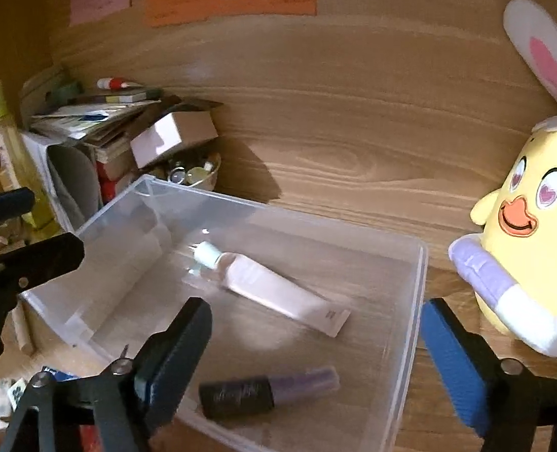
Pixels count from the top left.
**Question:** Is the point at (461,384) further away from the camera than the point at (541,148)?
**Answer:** no

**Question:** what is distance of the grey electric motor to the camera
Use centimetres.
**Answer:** I can't see the grey electric motor here.

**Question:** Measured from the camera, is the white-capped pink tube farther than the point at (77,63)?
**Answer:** no

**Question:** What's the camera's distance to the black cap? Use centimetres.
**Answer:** Its depth is about 17.3 centimetres.

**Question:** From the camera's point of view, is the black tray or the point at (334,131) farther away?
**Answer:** I'd need a view that shows the black tray, and this one doesn't.

